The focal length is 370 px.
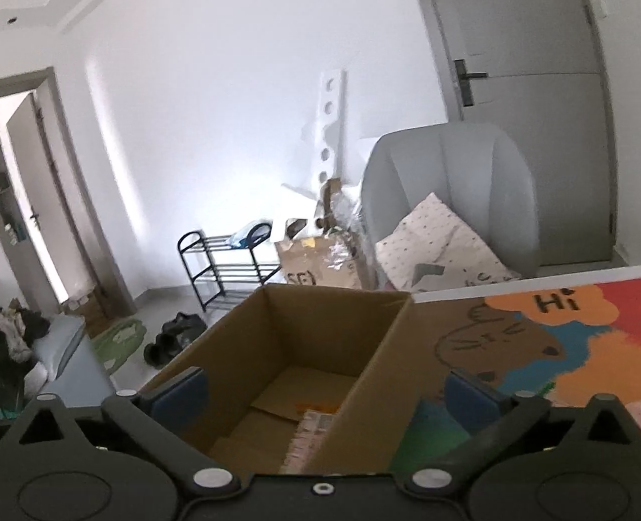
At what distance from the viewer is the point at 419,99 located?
163.1 centimetres

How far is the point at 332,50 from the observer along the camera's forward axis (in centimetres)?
164.4

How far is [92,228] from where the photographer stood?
234.6 centimetres

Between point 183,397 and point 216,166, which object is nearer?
point 183,397

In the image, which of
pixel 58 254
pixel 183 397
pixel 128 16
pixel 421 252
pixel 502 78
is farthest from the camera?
pixel 58 254

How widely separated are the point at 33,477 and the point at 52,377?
62.48 inches

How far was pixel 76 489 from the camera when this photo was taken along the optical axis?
0.142ft

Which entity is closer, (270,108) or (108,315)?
(270,108)

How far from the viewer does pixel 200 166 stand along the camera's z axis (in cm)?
213.0

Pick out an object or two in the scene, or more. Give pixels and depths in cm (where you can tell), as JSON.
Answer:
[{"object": "cardboard box", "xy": [363, 351]}, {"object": "snack packet", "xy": [310, 433]}, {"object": "colourful mat", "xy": [613, 332], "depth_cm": 29.5}]

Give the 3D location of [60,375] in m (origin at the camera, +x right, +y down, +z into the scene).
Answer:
(-1.059, 0.448, 1.196)

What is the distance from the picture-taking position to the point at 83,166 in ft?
7.311

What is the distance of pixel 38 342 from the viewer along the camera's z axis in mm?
1256

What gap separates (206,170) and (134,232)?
0.866 meters

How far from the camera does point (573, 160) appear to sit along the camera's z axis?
1498mm

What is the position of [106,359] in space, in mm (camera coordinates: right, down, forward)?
(-1341, 601, 2002)

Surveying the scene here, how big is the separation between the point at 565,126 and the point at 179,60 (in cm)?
211.5

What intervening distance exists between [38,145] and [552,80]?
10.875ft
